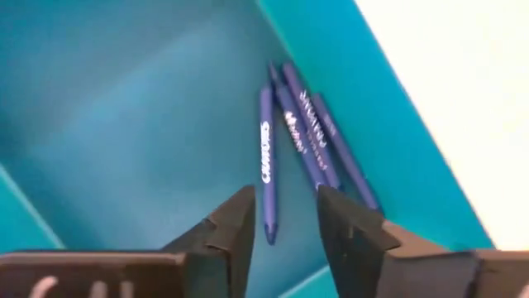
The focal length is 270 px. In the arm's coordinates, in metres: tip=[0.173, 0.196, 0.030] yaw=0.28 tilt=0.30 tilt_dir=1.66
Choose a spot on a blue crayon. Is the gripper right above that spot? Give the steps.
Blue crayon: at (315, 131)
Spot straight below the gripper: (279, 180)
Gap right in the picture ≈ 0.019 m
Gap up in the picture ≈ 0.028 m
Picture right, in the arm's axes = (cos(yaw), sin(yaw)) = (cos(0.28), sin(0.28)) = (0.961, 0.276)
Picture up, in the arm's axes = (-sin(yaw), cos(yaw)) = (-0.276, 0.961)
Move = gap right * picture right + gap up * picture up = 0.019 * (0.961, 0.276) + 0.028 * (-0.276, 0.961) = (0.011, 0.032) m
Target = tip + move = (0.173, 0.196) + (0.011, 0.032) = (0.184, 0.228) m
Length of the move = sqrt(0.011^2 + 0.032^2) = 0.034 m
Lined up (within 0.02 m)? 0.034 >= 0.02, so no
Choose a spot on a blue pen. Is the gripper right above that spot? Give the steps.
Blue pen: at (267, 93)
Spot straight below the gripper: (279, 180)
Gap right in the picture ≈ -0.007 m
Gap up in the picture ≈ 0.049 m
Picture right, in the arm's axes = (cos(yaw), sin(yaw)) = (cos(0.28), sin(0.28)) = (0.961, 0.276)
Picture up, in the arm's axes = (-sin(yaw), cos(yaw)) = (-0.276, 0.961)
Move = gap right * picture right + gap up * picture up = -0.007 * (0.961, 0.276) + 0.049 * (-0.276, 0.961) = (-0.020, 0.045) m
Target = tip + move = (0.173, 0.196) + (-0.020, 0.045) = (0.153, 0.241) m
Length of the move = sqrt((-0.020)^2 + 0.045^2) = 0.049 m
Lined up (within 0.02 m)? 0.049 >= 0.02, so no
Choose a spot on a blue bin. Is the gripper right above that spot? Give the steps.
Blue bin: at (133, 75)
Spot straight below the gripper: (279, 180)
Gap right in the picture ≈ -0.080 m
Gap up in the picture ≈ 0.058 m
Picture right, in the arm's axes = (cos(yaw), sin(yaw)) = (cos(0.28), sin(0.28)) = (0.961, 0.276)
Picture up, in the arm's axes = (-sin(yaw), cos(yaw)) = (-0.276, 0.961)
Move = gap right * picture right + gap up * picture up = -0.080 * (0.961, 0.276) + 0.058 * (-0.276, 0.961) = (-0.093, 0.034) m
Target = tip + move = (0.173, 0.196) + (-0.093, 0.034) = (0.080, 0.230) m
Length of the move = sqrt((-0.093)^2 + 0.034^2) = 0.099 m
Lined up (within 0.02 m)? 0.099 >= 0.02, so no
